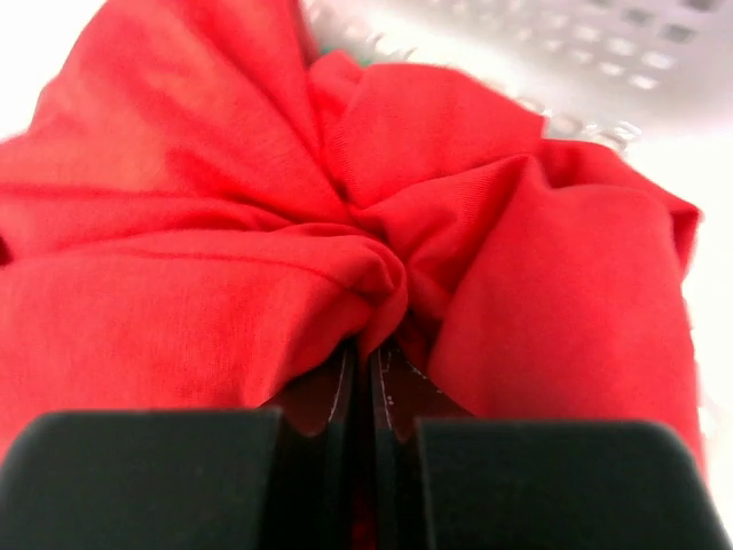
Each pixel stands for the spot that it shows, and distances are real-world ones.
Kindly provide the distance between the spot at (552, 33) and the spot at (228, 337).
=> approx. 0.143 m
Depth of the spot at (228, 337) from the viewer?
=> approx. 0.106 m
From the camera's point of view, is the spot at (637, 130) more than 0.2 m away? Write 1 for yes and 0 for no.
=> 0
